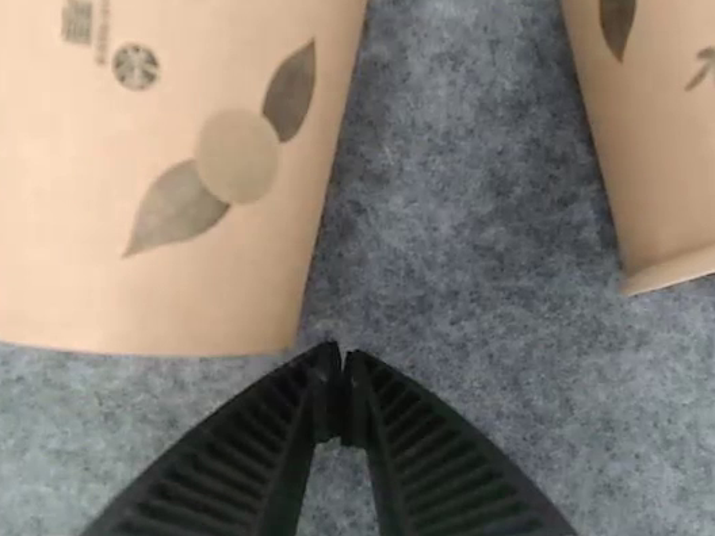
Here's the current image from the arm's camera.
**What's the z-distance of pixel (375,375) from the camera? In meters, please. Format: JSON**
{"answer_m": 0.117}

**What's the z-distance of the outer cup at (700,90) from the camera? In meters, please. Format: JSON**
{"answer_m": 0.092}

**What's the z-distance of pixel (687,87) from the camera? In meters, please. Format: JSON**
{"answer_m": 0.094}

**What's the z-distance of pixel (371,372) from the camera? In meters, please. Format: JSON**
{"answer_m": 0.120}

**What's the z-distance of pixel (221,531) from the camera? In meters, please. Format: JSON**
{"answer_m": 0.081}

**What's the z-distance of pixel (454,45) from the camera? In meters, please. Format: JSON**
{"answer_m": 0.144}

